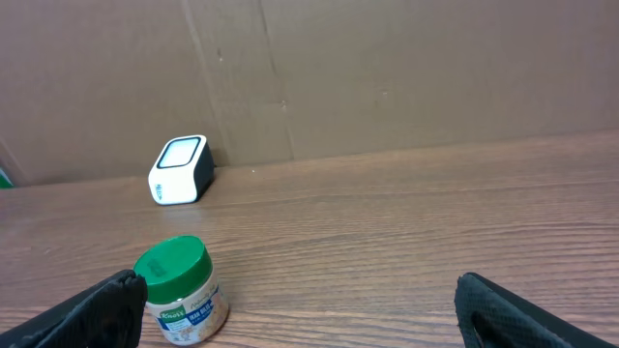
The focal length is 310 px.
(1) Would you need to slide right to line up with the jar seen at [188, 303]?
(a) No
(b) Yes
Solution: a
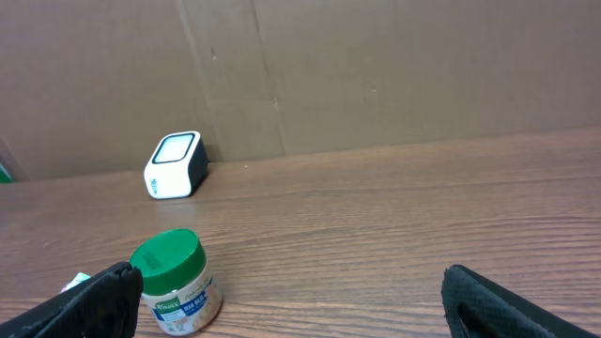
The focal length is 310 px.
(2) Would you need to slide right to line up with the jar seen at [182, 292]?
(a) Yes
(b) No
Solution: b
